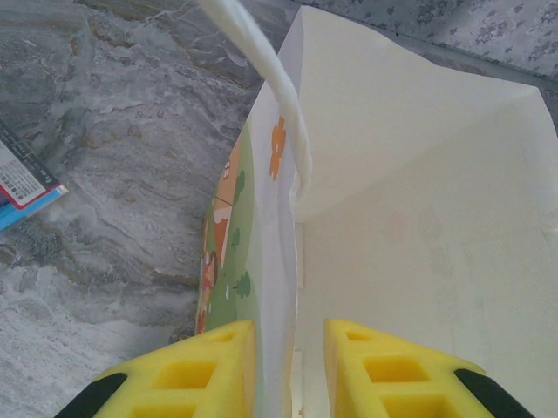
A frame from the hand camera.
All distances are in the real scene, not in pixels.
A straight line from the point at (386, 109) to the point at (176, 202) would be 24.8 centimetres long.
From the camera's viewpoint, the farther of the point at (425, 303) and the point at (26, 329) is the point at (26, 329).
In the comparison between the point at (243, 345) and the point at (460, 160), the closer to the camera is the point at (243, 345).
